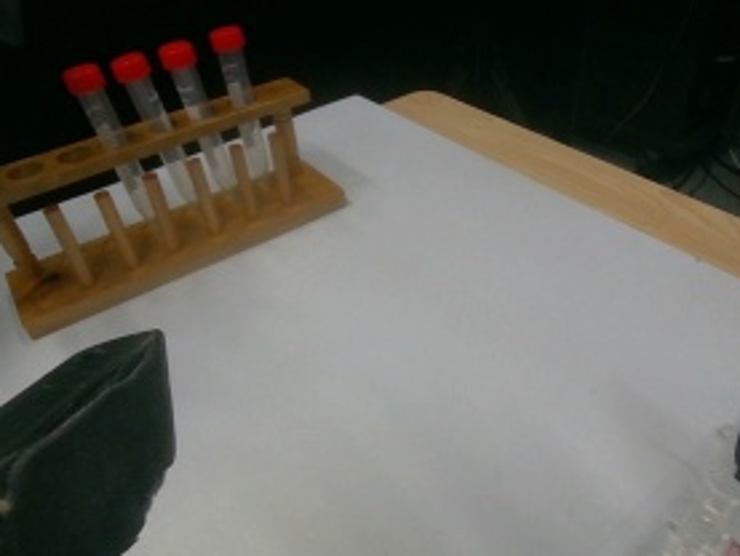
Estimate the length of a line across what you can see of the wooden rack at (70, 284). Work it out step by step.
True size ~ 21.2 cm
Edges: (9, 254), (297, 153)
Size in pixels = sqrt((297 - 9)**2 + (254 - 153)**2) = 305 px
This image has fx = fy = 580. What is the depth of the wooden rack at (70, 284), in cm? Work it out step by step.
Depth = focal length * true size / size in pixels = 580 * 21.2 / 305 = 40.3 cm
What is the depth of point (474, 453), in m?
0.288
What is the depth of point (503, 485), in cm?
27.4
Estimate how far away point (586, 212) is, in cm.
43.3
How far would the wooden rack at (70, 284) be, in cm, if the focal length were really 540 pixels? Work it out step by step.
Depth = focal length * true size / size in pixels = 540 * 21.2 / 305 = 37.5 cm
